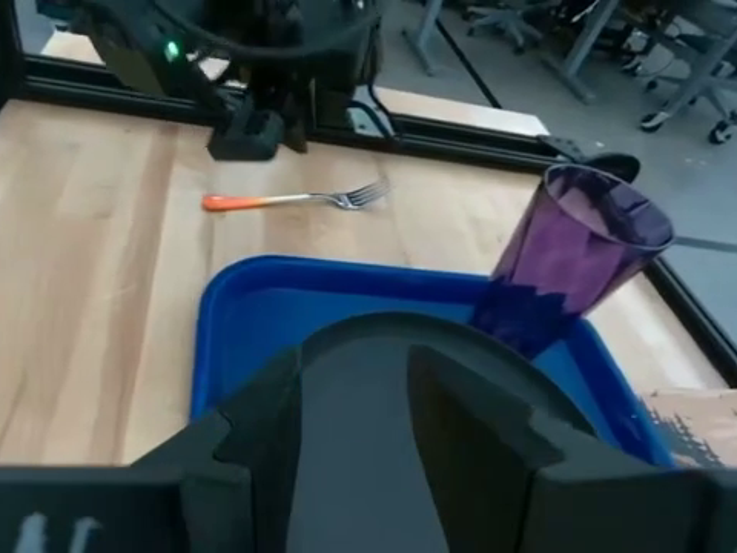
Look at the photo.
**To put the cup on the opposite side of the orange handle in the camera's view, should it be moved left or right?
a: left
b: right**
a

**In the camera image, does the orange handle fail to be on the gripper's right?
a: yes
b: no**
a

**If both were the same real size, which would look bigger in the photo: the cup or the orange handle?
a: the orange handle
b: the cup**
b

